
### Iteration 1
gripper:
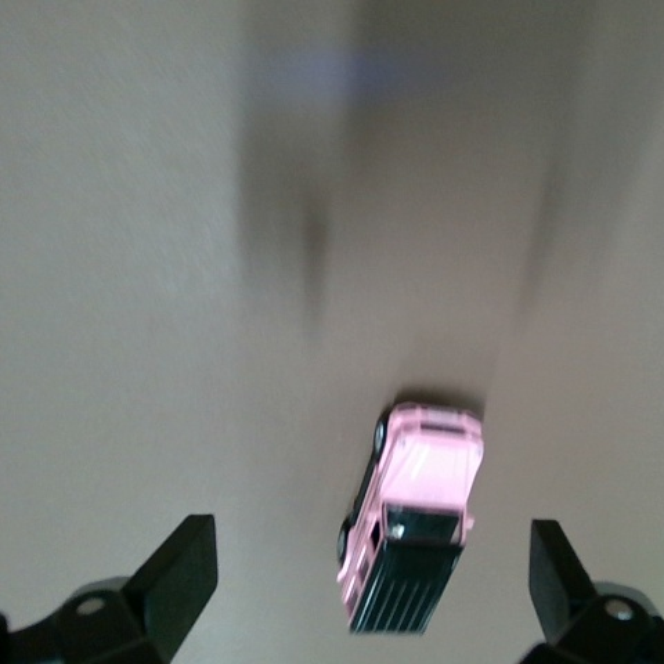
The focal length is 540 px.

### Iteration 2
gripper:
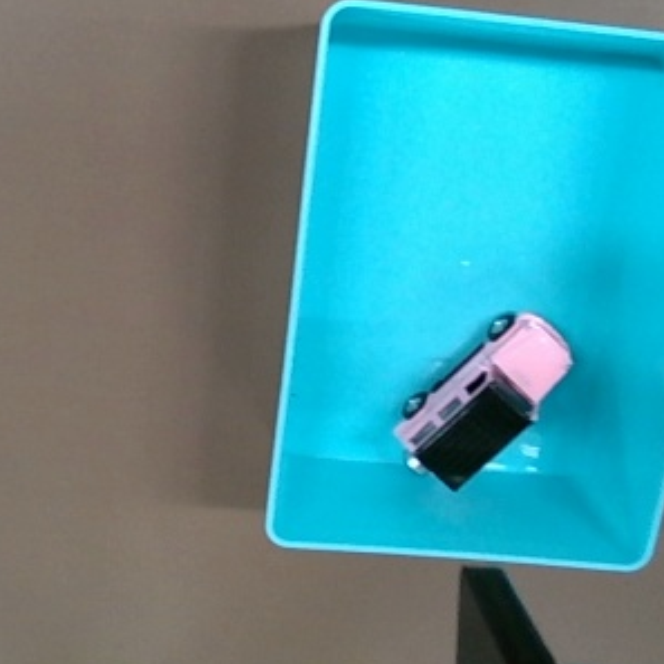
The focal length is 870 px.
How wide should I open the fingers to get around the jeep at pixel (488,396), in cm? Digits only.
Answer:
5.8
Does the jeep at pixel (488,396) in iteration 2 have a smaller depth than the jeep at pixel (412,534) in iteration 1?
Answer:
No.
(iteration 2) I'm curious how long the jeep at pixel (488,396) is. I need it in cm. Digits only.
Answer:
12.8
